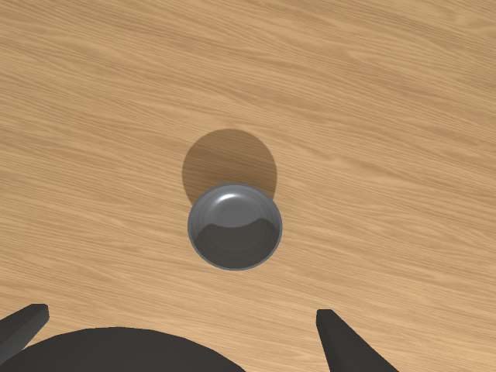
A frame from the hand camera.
> How far back from the lens is the spot at (145, 189), in cm? Round it. Spell it out.
thirty-five centimetres
> sideways + vertical offset from gripper axis to the spot at (382, 28)
(in cm) Round it. Spell it out.
sixteen centimetres right / seventeen centimetres up
> how far left-right is the bowl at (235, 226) relative to the hand
(in cm) Round it. Spell it out.
one centimetre right
> How far must the jaws travel forward to reach the level of the bowl, in cm? Round it. Spell it out.
twenty-three centimetres
> The spot at (53, 331) within 16 centimetres of the fingers' ends?
no
> Are the gripper and the spot at (145, 189) aligned to within 4 centimetres?
no
